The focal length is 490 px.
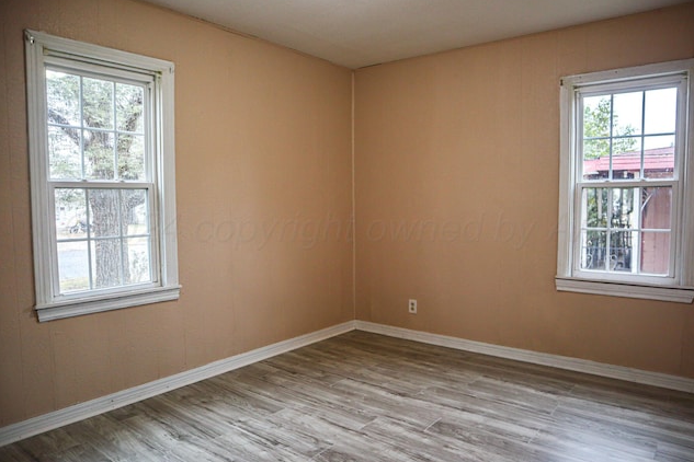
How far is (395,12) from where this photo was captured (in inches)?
135

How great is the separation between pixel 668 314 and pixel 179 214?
3538mm

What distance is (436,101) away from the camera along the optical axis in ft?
14.4

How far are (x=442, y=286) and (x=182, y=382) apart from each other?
7.72ft

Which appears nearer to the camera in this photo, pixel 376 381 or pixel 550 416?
pixel 550 416

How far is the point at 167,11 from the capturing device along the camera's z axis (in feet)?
11.0

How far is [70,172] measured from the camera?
9.71ft

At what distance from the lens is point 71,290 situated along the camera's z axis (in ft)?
9.79

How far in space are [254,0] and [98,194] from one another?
1627 mm

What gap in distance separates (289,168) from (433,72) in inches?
61.7

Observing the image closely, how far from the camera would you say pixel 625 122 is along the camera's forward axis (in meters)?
3.58

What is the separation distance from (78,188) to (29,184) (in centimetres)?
29

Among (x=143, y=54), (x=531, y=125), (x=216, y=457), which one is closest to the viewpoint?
(x=216, y=457)

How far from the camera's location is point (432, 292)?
4533 mm

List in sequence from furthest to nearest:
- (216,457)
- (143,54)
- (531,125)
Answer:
(531,125), (143,54), (216,457)

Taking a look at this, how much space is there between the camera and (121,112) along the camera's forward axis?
3.19 metres

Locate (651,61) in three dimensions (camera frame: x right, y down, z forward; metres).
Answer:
(2.14, -1.19, 3.40)

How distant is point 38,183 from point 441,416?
8.99 ft

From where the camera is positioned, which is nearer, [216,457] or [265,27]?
[216,457]

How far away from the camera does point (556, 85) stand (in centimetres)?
379

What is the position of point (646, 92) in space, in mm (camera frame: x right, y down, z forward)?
(2160, -1001, 3501)

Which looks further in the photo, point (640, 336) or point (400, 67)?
point (400, 67)

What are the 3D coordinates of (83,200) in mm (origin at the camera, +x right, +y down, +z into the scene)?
(-1640, -188, 3022)
